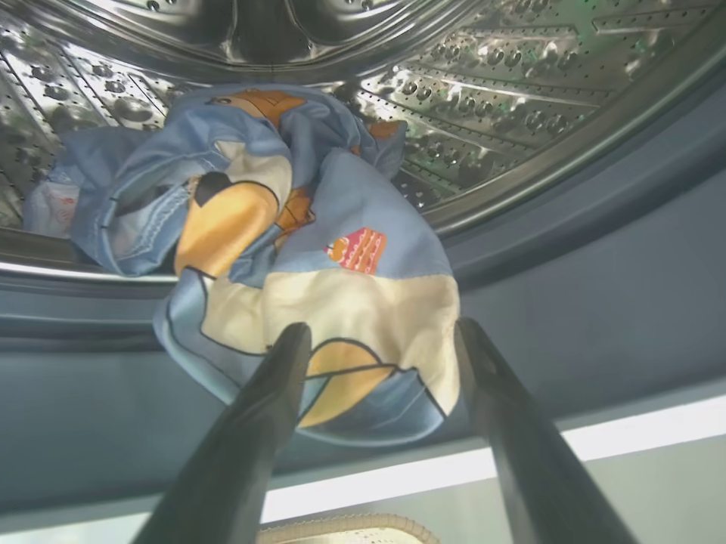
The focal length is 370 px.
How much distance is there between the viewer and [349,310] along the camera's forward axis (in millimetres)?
108

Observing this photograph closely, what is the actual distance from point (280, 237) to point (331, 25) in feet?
0.93

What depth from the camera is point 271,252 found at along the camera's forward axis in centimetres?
12.6

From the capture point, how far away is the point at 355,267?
112 millimetres

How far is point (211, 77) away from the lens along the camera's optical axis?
12.93 inches

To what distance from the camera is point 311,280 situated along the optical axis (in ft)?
0.37

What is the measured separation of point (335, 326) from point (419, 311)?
0.03 meters

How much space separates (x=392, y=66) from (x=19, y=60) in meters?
0.28

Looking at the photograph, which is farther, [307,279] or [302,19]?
[302,19]

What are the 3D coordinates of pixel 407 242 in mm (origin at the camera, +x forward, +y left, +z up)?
(117, -14, 10)

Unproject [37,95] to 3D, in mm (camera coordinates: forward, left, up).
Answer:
(252, 221, 120)

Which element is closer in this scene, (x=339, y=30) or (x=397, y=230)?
(x=397, y=230)

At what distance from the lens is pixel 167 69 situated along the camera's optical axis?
0.31 m

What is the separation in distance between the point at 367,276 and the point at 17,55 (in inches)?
12.30

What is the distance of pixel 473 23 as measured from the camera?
0.30 m

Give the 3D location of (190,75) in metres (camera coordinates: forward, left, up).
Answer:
(0.321, 0.149, 0.170)

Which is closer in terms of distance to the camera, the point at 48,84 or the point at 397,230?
the point at 397,230

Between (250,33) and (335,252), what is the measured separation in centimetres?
30.0

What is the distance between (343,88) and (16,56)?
0.24 metres

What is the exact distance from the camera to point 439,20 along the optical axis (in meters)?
0.31

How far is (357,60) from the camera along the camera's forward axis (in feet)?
1.12
